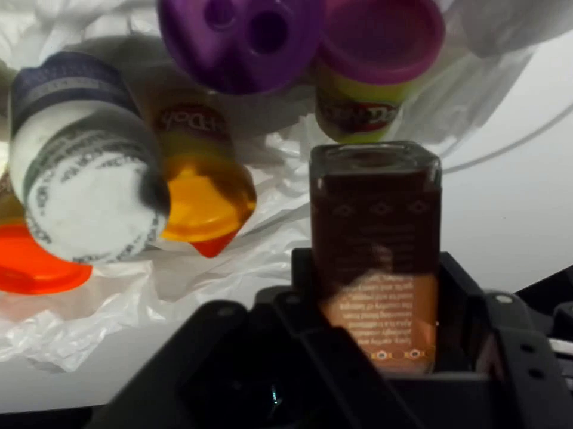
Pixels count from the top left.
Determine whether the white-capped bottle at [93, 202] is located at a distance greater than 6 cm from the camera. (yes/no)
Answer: yes
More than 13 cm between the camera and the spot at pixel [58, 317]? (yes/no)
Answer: yes
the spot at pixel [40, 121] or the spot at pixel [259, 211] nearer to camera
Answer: spot at pixel [40, 121]
